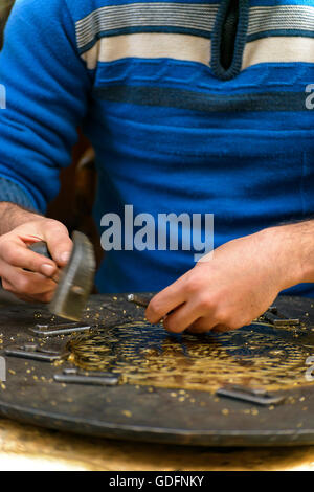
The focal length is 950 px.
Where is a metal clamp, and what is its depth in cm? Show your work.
Location: (249, 395)
Edges: (218, 389), (283, 400)
Size in pixels = sqrt((283 - 218)**2 + (400 - 389)**2) = 66 px
Actual size ~ 7.8 cm
Depth = focal length * actual size / size in pixels = 950 * 7.8 / 66 = 112.3 cm
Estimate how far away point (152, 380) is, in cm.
117.0
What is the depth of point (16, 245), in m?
1.468
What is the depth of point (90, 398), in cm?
111.8
